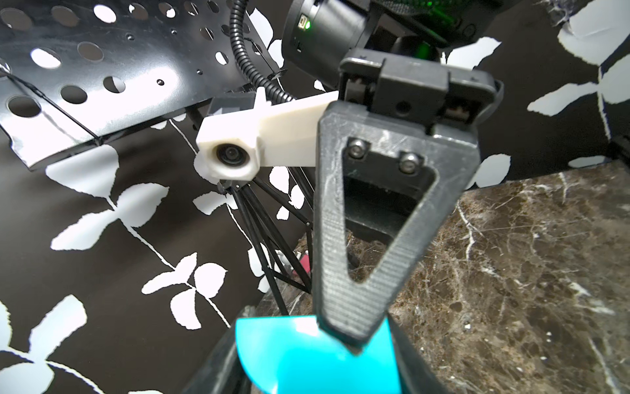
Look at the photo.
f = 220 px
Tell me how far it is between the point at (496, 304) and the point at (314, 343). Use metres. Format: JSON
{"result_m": 0.371}
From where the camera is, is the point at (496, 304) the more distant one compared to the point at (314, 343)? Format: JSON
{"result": true}
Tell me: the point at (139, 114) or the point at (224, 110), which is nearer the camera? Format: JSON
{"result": "point at (224, 110)"}
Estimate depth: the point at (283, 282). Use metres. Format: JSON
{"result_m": 0.620}
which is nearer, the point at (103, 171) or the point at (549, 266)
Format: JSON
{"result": "point at (549, 266)"}
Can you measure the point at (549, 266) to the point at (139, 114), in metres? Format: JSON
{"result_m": 0.591}
